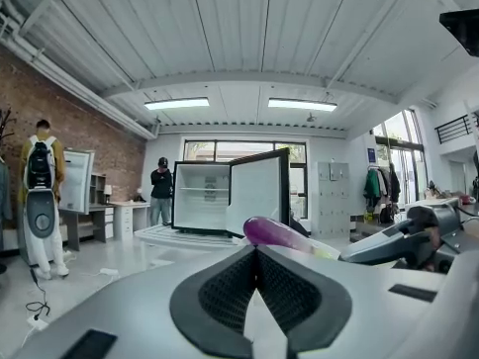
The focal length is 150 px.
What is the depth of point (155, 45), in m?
1.443
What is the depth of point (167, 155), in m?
3.928
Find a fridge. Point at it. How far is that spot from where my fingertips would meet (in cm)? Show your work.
Where the fingertips would meet: at (262, 241), depth ≈ 11.0 cm
Fridge: at (216, 196), depth ≈ 116.3 cm
Ahead = object depth − fingertip depth = 116.3 − 11.0 = 105.3 cm
Right of the fingertips ≈ -29.3 cm
Down from the fingertips ≈ 13.5 cm
Total distance = √(ahead² + right² + down²) = √(105.3² + (-29.3)² + 13.5²) = 110.1 cm
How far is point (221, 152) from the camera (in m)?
4.105
